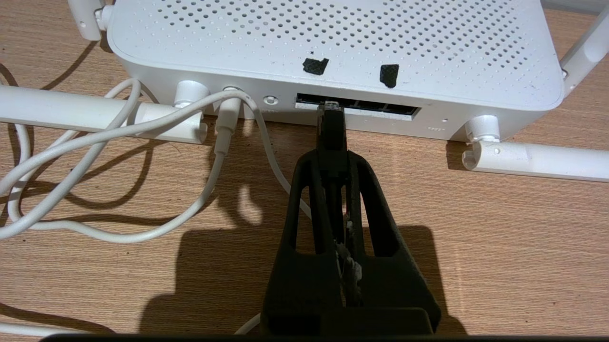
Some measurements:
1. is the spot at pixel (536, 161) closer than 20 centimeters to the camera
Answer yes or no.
Yes.
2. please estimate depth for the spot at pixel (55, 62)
15.2 centimeters from the camera.
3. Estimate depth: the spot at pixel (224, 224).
The camera is 13.3 centimeters from the spot at pixel (224, 224).
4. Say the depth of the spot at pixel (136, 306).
Roughly 11.8 centimeters.
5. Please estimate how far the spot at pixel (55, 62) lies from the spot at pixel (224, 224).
The distance is about 12.2 centimeters.
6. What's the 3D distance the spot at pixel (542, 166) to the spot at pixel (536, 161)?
Straight line: 0.4 centimeters.
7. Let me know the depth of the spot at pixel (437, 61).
The depth is 13.1 centimeters.
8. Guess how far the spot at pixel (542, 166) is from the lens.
13.3 centimeters from the camera.
